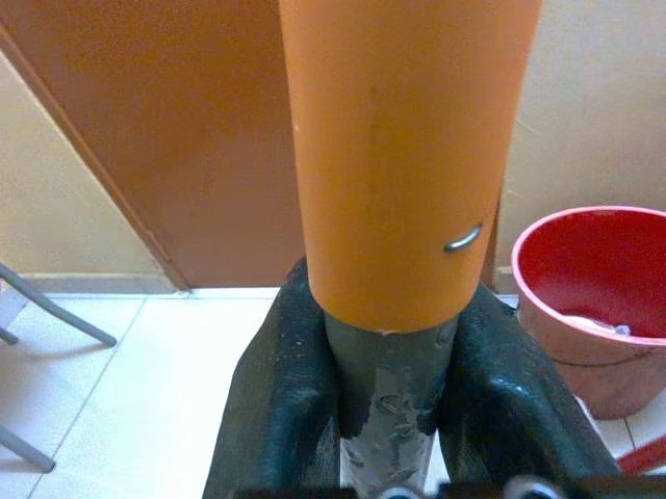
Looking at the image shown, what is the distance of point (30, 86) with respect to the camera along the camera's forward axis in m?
0.796

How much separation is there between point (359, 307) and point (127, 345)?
118.4 centimetres

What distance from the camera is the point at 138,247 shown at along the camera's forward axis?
1068 mm

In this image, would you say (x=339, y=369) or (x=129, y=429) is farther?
(x=129, y=429)

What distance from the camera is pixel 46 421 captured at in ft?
3.221

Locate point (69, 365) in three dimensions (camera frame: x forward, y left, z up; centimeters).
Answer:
(107.5, 68.3, -29.5)

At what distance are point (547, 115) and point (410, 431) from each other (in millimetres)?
706

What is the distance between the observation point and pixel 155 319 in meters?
1.121

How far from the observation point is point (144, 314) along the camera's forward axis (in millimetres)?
1142

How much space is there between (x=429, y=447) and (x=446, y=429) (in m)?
0.015

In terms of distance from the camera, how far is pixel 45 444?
94.5cm

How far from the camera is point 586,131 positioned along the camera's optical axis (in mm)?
666

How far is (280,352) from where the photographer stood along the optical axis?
6.3cm

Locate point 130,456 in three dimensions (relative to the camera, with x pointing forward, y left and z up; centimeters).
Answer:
(88.5, 43.3, -43.5)

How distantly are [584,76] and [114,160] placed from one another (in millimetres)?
867

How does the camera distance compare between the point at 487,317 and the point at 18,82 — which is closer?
the point at 487,317

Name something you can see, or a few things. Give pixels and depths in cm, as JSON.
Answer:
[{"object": "broom handle", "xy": [401, 156], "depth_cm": 5.5}]

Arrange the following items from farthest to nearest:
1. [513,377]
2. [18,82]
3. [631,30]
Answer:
[18,82]
[631,30]
[513,377]
